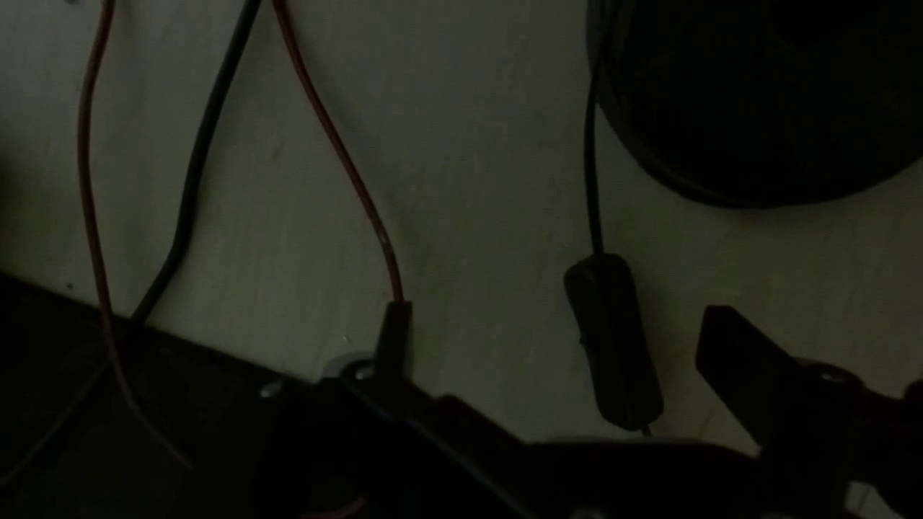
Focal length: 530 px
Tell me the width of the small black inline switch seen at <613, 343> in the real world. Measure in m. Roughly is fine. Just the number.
0.02
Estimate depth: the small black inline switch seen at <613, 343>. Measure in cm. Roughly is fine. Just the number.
17
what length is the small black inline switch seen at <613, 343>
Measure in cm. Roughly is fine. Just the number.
6
